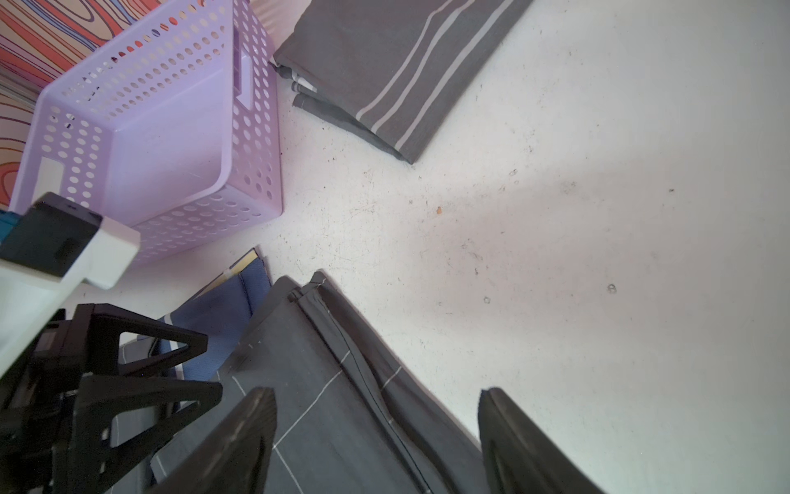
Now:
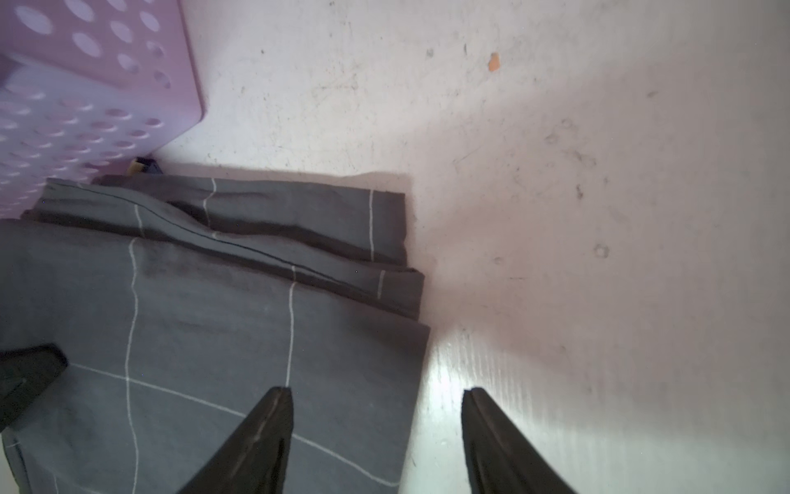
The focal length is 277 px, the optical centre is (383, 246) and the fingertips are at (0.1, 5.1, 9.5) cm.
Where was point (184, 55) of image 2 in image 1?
[279, 182]
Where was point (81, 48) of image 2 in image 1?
[246, 181]
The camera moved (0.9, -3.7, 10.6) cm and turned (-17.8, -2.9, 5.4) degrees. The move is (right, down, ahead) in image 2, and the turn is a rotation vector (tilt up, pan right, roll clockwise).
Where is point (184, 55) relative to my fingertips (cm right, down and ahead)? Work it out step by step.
Match in image 1: (279, 182)
Lens distortion: small
Without the rotation = (279, 182) rotated by (17.8, 2.9, -5.4) degrees = (272, 95)
Disparity in x = 272 − 184 = 88 px
Pixels from centre = 272 − 383 = -111 px
Depth = (focal length × move right − pixels from centre × move ahead) ÷ disparity = (277 × 0.9 − (-111) × 10.6) ÷ 88 = (249.3 − (-1176.6)) ÷ 88 = 1425.9 ÷ 88 = 16.2 cm
Right of the camera ≈ -11.7 cm
Down from the camera ≈ -10.5 cm
From the fingertips = (right, down, depth) − fingertips = (-11.7, -10.5, 16.2) − (0.1, 5.1, 9.5) = (-11.8, -15.6, 6.7) cm
Between the fingers? no
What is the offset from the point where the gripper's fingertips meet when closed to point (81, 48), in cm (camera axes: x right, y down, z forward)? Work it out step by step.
Match in image 1: (246, 181)
Lens distortion: small
Without the rotation = (246, 181) rotated by (17.8, 2.9, -5.4) degrees = (237, 98)
Disparity in x = 237 − 81 = 156 px
Pixels from centre = 237 − 383 = -146 px
Depth = (focal length × move right − pixels from centre × move ahead) ÷ disparity = (277 × 0.9 − (-146) × 10.6) ÷ 156 = (249.3 − (-1547.6)) ÷ 156 = 1796.9 ÷ 156 = 11.5 cm
Right of the camera ≈ -12.6 cm
Down from the camera ≈ -7.7 cm
From the fingertips = (right, down, depth) − fingertips = (-12.6, -7.7, 11.5) − (0.1, 5.1, 9.5) = (-12.7, -12.8, 2.0) cm
Between the fingers? no
